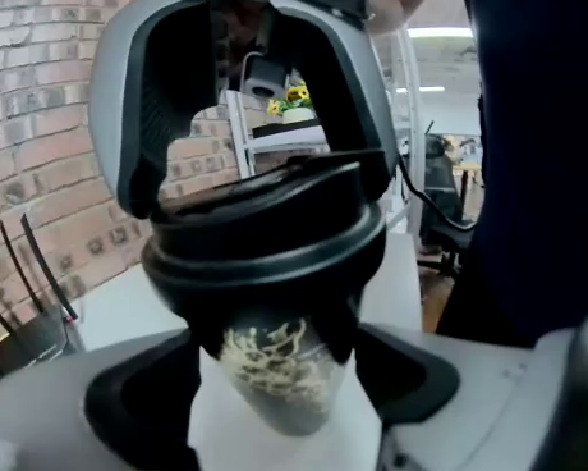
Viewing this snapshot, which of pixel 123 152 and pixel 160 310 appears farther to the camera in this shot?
pixel 160 310

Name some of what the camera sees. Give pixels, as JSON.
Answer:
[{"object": "lid", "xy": [262, 247]}]

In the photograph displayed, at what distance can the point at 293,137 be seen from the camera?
57.2 centimetres

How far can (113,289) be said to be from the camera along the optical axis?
30.6 cm

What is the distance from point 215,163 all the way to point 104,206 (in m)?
0.388

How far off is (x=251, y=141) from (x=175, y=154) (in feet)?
0.885

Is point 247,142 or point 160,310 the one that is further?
point 247,142

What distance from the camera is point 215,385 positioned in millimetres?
159

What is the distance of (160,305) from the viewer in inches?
10.70

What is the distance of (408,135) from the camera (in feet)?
1.428

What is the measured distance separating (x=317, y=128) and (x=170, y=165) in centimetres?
45.6

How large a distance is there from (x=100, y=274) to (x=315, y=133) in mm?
701

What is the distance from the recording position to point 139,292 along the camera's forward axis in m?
0.302

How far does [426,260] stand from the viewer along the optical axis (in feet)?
4.093

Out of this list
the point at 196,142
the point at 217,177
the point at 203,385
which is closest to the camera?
the point at 203,385

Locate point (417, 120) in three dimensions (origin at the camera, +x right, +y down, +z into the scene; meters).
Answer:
(0.311, -0.276, 0.397)

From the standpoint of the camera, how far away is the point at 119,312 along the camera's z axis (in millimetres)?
246

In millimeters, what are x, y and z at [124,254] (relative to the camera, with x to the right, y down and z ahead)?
(-421, 50, 372)
